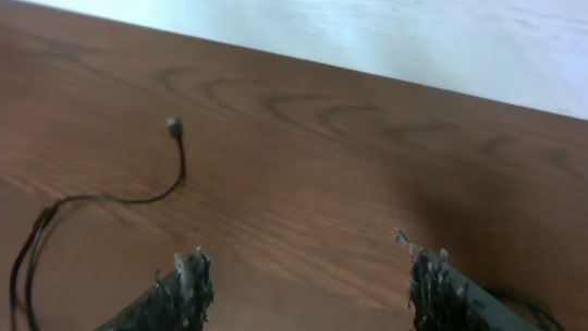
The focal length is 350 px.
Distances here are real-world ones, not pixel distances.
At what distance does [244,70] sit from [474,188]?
1.332ft

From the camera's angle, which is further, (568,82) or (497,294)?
(568,82)

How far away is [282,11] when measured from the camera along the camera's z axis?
53.5 cm

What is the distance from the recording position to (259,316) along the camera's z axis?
418 mm

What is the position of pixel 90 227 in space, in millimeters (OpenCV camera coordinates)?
(-274, 83, 483)

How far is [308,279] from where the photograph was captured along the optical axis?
435mm

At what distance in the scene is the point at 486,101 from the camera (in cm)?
54.7

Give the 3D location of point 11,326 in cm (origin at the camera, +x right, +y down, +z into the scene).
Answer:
(-33.7, 19.2, 42.8)

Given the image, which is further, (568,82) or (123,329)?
(568,82)

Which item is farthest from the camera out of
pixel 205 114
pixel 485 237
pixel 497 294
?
pixel 205 114

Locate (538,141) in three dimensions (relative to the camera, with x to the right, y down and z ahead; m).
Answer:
(0.361, -0.036, 0.509)

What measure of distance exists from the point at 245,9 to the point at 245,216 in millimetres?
325

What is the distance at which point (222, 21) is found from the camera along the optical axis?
59.4 centimetres

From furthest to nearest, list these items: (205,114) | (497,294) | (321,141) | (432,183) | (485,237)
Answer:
(205,114) → (321,141) → (432,183) → (485,237) → (497,294)

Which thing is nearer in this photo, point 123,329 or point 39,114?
point 123,329

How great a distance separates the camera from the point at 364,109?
553mm

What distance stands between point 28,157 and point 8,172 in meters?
0.034

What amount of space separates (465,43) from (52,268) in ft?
2.047

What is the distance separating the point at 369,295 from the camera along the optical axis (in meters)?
0.422

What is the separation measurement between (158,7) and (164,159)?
28.5 cm

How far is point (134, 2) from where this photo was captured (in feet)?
2.057

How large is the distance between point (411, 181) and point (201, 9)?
43.5 cm

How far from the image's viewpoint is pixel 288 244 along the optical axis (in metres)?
0.457
